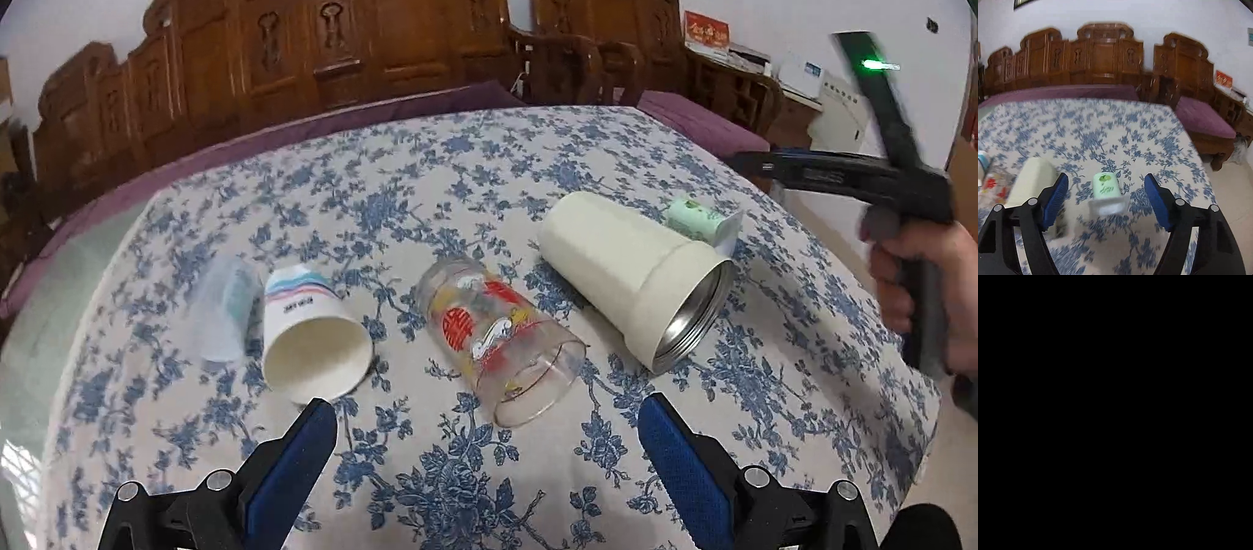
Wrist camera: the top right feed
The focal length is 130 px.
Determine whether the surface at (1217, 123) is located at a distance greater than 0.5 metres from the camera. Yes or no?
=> yes
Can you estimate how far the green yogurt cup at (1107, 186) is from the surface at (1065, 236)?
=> roughly 0.12 metres
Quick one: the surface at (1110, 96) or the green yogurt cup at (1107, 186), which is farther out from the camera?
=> The surface at (1110, 96) is deeper.
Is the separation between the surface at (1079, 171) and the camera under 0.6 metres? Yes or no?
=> yes
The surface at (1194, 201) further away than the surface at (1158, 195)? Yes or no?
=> yes
